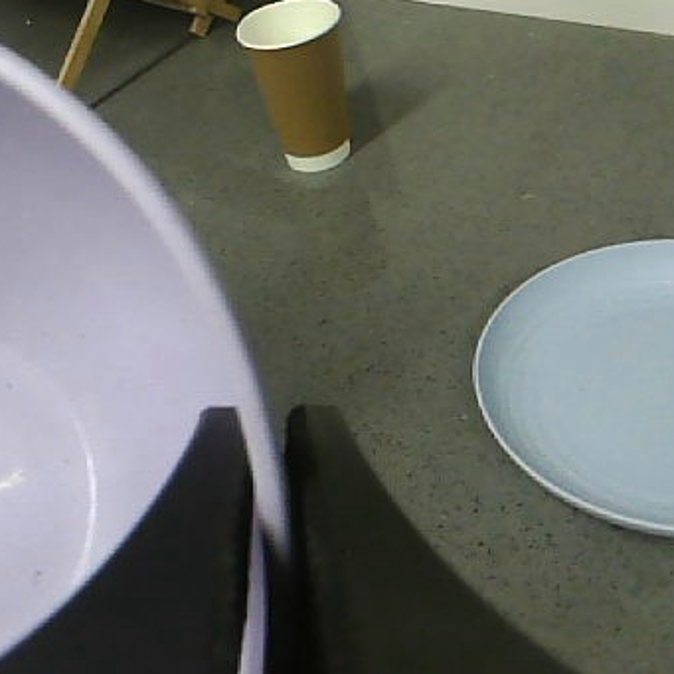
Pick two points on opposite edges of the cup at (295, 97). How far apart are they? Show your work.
True size ≈ 14.1 cm
Opposite edges: (287, 0), (302, 170)
Size in pixels = √((302 − 287)² + (170 − 0)²) = 171 px
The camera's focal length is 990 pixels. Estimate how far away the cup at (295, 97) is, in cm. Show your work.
Distance = focal length × true size / size in pixels = 990 × 14.1 / 171 = 81.6 cm
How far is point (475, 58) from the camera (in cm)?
94.8
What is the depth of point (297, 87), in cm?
78.6
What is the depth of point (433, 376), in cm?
61.9
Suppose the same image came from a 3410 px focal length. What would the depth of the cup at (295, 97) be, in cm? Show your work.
Distance = focal length × true size / size in pixels = 3410 × 14.1 / 171 = 281.2 cm
